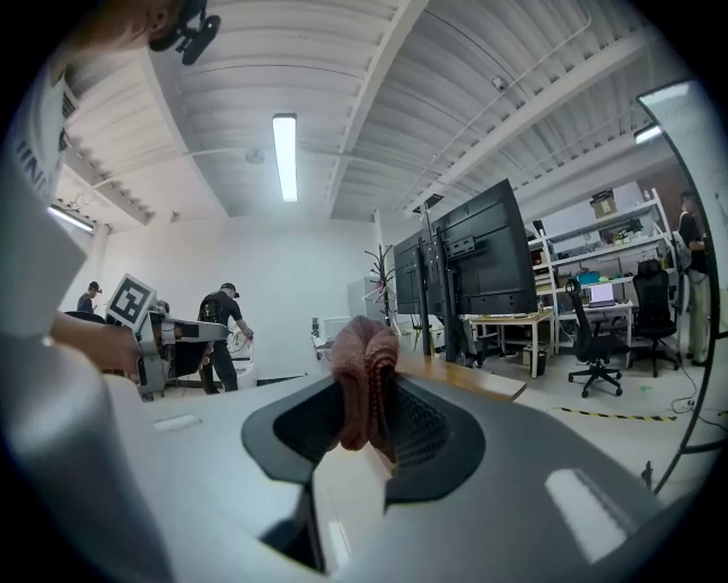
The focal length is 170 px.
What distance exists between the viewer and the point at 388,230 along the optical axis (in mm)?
2995

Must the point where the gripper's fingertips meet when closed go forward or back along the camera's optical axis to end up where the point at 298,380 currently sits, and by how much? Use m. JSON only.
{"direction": "back", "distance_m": 0.026}

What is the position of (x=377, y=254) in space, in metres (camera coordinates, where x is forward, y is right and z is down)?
(3.068, 0.198, -0.653)

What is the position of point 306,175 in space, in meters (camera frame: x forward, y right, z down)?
(2.017, -0.814, -1.564)

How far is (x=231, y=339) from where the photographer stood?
2.00 m

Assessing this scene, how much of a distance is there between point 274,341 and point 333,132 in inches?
108.89

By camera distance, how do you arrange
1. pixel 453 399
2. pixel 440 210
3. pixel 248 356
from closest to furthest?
pixel 453 399 < pixel 248 356 < pixel 440 210

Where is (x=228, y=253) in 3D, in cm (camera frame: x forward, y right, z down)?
(224.4, -218.0, -58.5)

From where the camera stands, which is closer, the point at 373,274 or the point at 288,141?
the point at 288,141

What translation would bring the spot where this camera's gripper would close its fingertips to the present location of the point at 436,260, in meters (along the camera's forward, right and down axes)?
(0.928, 0.452, -0.245)

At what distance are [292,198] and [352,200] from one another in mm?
1130

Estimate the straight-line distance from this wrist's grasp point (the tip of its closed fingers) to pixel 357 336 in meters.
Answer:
0.02

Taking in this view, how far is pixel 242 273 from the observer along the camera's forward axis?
90.15 inches

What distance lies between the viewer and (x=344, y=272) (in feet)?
9.26

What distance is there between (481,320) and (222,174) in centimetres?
408.3

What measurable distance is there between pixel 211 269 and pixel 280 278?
3.813 feet

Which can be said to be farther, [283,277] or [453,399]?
[283,277]

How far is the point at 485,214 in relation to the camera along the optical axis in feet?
2.55

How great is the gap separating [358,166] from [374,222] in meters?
1.24

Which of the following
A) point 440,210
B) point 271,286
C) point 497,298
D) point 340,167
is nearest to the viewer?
point 497,298

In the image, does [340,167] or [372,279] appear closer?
[340,167]

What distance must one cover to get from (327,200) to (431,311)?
2.38 metres

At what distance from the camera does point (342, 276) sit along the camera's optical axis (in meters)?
2.81

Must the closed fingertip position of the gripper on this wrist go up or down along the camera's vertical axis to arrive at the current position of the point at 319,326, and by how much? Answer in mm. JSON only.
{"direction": "down", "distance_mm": 430}

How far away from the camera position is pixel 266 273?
2417 millimetres

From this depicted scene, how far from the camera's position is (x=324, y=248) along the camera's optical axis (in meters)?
2.78

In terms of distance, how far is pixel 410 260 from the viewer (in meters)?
1.44
